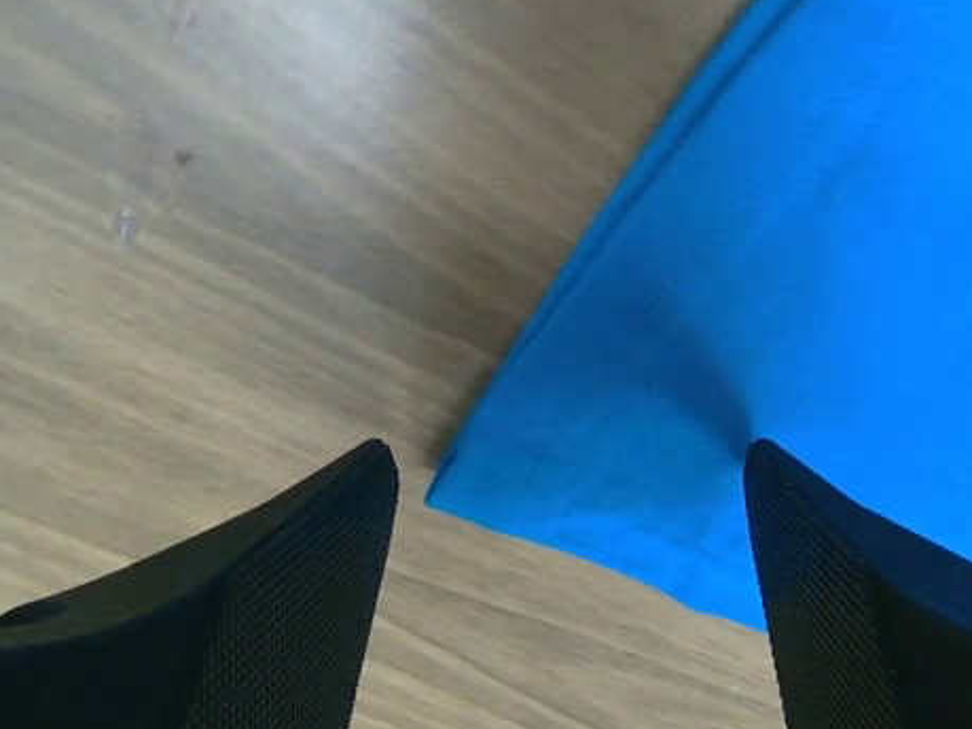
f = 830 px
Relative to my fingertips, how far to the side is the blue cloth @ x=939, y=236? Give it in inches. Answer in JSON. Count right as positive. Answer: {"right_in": 2.4}
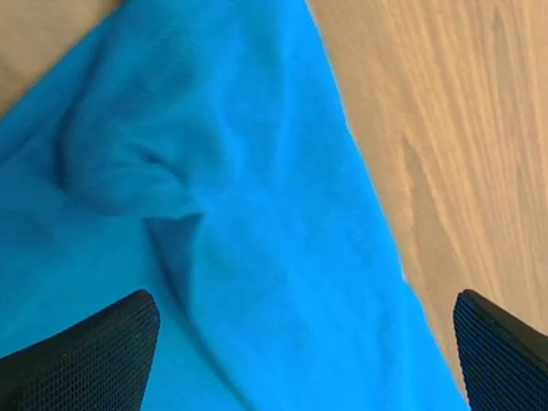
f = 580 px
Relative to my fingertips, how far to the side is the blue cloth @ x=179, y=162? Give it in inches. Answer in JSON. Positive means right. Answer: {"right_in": -1.5}
